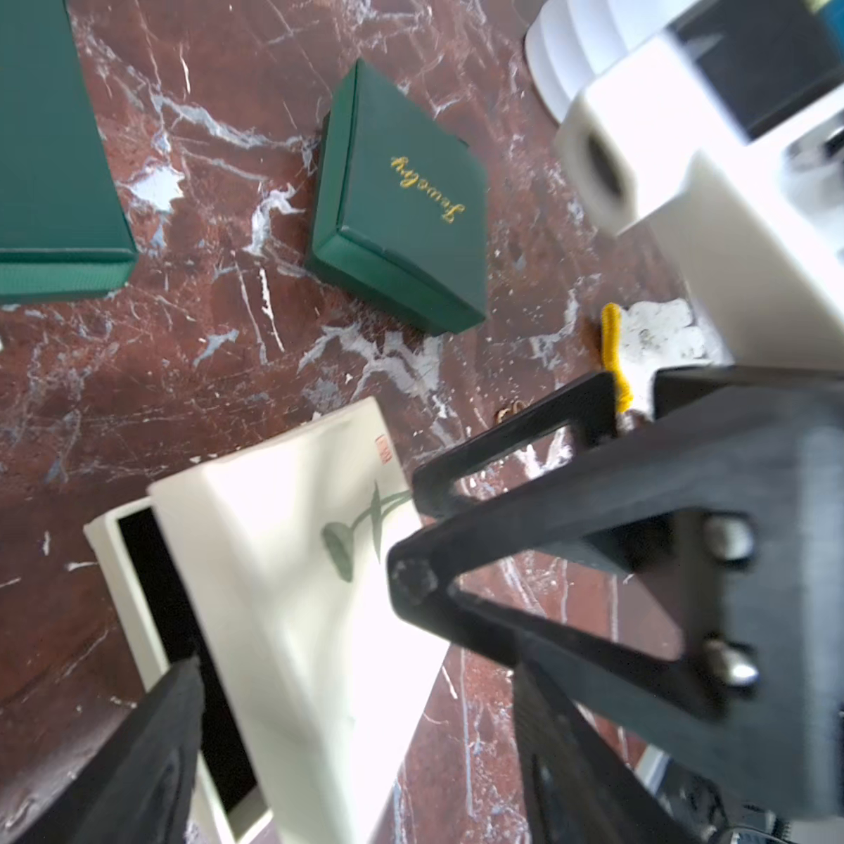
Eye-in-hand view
Query: Aligning with the smaller green box located at [399, 215]. Lateral correction? Vertical correction?
Result: 0.6 inches to the right and 2.8 inches up
Query: What's the approach-axis offset to the yellow strip located at [610, 309] from the fingertips?
Result: 11.7 inches
Query: Suppose you drive the end effector forward by 10 inches. Would you still come up short of the smaller green box located at [399, 215]?
Result: Nope
Query: What's the sideways correction so the jaws line up with the yellow strip located at [610, 309]?
Result: 7.5 inches to the right
